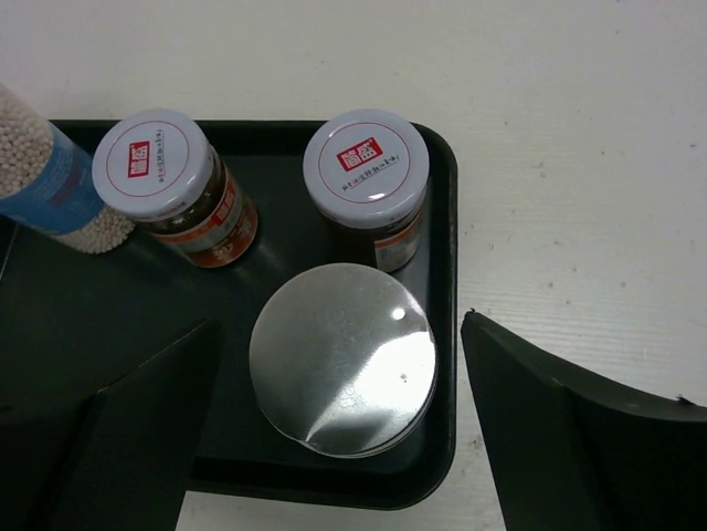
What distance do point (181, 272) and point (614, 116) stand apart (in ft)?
1.085

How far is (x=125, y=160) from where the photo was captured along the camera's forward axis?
0.222 meters

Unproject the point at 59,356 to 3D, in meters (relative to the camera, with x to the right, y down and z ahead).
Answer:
(-0.203, 0.060, 0.294)

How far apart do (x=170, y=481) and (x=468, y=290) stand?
0.710 feet

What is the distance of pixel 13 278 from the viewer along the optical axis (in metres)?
0.315

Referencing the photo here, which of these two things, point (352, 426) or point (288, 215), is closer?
point (352, 426)

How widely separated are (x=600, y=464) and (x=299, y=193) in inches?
10.82

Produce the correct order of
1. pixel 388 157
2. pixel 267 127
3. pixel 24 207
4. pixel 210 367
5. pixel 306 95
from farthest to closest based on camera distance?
pixel 306 95 > pixel 267 127 > pixel 24 207 > pixel 388 157 > pixel 210 367

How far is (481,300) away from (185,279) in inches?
7.94

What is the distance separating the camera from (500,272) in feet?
0.936

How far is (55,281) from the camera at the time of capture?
0.311 meters

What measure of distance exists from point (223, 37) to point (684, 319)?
1.319ft

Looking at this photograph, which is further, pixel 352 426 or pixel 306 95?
pixel 306 95

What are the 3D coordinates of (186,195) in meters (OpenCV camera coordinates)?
(-0.084, -0.037, 0.216)

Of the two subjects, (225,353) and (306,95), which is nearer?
(225,353)

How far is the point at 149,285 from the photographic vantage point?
30.3 cm

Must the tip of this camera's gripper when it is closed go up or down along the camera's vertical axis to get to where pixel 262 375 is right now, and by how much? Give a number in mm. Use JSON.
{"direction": "down", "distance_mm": 19}

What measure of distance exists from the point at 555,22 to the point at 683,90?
10.7 cm

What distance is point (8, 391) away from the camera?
290 millimetres

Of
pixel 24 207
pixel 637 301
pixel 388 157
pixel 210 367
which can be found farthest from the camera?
pixel 637 301

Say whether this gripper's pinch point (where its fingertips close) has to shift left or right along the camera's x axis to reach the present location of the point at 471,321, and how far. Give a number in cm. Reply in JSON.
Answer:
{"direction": "right", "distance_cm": 4.2}

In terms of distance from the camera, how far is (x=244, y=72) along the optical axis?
0.352m

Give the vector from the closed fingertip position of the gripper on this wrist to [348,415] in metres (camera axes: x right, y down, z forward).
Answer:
(0.003, 0.032, 0.002)

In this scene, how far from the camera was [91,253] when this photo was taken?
314mm

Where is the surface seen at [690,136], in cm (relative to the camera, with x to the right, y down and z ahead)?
(23.7, -9.4, 30.3)

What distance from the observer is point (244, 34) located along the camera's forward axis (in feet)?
1.195

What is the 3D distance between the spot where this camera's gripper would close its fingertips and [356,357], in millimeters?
15
